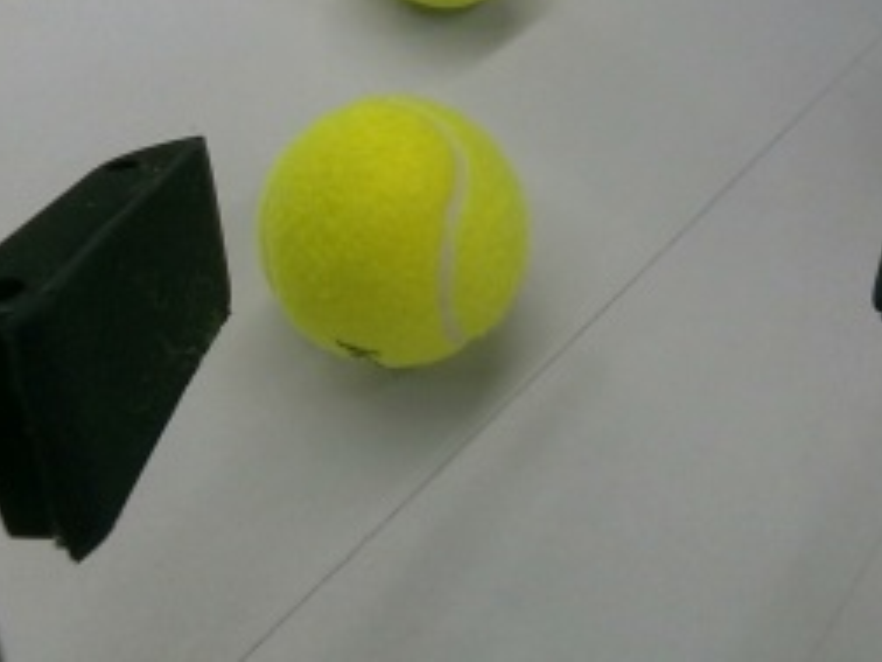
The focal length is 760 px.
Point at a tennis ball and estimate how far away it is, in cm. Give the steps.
Position in the image: (393, 222)
Endpoints: (333, 112), (454, 353)
Span in pixels = sqrt((454 - 333)**2 + (353 - 112)**2) = 270 px
True span ~ 6.2 cm
Distance from the camera = focal length * true span / span in pixels = 760 * 6.2 / 270 = 17.5 cm
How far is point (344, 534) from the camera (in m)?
0.178
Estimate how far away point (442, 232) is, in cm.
16.3
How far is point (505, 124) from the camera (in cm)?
26.1
